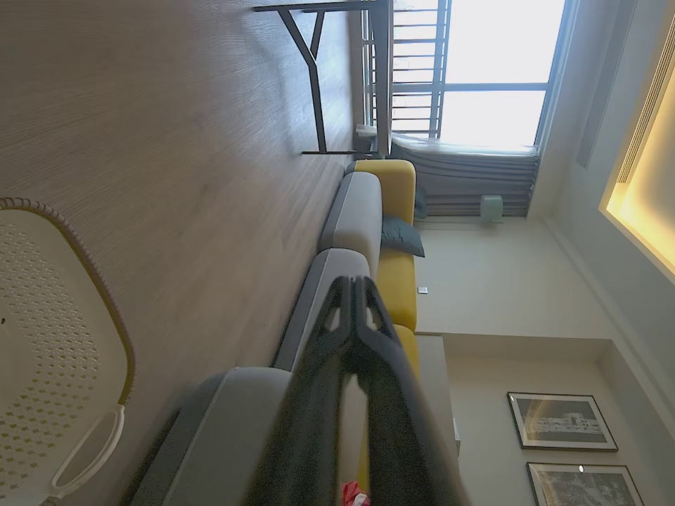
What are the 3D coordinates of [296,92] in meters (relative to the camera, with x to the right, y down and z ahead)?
(-0.197, -0.767, 1.623)

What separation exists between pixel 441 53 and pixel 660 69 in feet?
6.08

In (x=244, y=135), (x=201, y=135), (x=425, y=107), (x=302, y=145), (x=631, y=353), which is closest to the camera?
(x=201, y=135)

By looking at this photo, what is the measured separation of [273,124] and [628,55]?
3137 mm

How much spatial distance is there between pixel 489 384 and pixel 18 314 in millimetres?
2722

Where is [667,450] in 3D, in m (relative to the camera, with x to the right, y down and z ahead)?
(1.929, 1.166, 1.823)

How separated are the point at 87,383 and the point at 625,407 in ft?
9.85

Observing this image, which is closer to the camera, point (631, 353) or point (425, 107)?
point (631, 353)

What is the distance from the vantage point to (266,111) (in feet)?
4.25

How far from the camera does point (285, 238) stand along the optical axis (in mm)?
1537

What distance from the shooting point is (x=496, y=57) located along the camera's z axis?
3.24 m

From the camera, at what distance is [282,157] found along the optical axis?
1.48 meters

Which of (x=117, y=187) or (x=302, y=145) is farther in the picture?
(x=302, y=145)

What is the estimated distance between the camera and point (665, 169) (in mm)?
2156

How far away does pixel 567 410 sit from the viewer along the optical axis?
7.493ft

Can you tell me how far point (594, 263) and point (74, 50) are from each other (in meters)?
3.65

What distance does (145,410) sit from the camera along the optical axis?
72.0cm

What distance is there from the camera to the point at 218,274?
99.6 cm

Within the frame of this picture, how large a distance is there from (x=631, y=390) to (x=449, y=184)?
2490 mm

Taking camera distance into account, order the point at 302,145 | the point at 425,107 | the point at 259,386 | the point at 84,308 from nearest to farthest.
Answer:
the point at 84,308
the point at 259,386
the point at 302,145
the point at 425,107

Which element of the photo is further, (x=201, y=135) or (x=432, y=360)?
(x=432, y=360)

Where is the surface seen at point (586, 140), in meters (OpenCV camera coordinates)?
(2.434, -1.100, 3.117)

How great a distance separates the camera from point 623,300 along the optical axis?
252.0 centimetres
